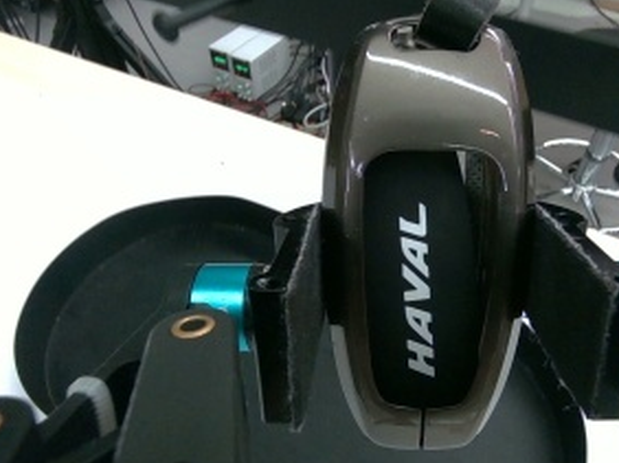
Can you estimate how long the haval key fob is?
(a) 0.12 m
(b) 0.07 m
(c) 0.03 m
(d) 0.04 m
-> b
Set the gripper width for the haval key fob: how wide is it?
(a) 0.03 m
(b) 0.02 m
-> a
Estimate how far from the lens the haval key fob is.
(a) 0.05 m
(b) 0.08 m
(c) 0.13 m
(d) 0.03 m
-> b
